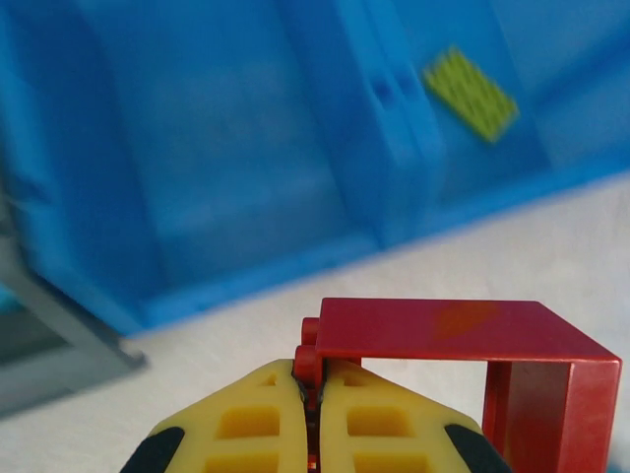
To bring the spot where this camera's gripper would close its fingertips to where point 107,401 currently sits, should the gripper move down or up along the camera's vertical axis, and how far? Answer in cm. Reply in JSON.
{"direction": "down", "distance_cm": 6.9}

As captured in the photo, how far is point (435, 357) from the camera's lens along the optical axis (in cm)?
7.3

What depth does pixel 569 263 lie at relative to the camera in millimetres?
271

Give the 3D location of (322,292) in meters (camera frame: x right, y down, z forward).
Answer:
(0.009, 0.036, 0.259)

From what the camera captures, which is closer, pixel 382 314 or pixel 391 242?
pixel 382 314

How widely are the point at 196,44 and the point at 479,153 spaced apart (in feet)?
0.696

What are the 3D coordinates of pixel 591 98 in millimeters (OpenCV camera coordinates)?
(163, -81, 221)

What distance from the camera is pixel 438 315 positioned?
8.8 cm

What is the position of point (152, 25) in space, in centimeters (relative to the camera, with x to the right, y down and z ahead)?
(-10.9, -14.7, 26.5)

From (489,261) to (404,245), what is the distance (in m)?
0.094

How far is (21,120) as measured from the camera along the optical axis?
0.150 m

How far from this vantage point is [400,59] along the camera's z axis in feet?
0.522

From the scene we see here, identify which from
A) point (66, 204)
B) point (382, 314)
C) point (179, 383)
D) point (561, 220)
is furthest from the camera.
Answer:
point (561, 220)

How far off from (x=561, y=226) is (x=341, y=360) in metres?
0.258

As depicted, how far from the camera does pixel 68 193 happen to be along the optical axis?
0.158 metres

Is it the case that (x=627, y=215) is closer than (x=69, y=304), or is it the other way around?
(x=69, y=304)

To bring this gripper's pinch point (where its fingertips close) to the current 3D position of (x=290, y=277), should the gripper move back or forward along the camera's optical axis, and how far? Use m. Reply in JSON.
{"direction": "forward", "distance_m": 0.110}

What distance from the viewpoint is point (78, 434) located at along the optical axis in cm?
24.1

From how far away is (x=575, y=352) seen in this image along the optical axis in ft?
0.238

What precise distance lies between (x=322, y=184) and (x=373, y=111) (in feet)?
0.351

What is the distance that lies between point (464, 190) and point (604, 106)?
8.9cm

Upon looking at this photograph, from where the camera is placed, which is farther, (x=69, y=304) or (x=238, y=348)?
(x=238, y=348)

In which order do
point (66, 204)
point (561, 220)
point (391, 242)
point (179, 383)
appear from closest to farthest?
point (66, 204) → point (391, 242) → point (179, 383) → point (561, 220)

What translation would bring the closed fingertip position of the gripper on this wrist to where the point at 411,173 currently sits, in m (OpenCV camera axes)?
(0.042, -0.062, 0.067)

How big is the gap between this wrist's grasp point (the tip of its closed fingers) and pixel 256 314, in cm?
16.6

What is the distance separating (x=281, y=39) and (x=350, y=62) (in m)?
0.129

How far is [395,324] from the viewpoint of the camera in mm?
84
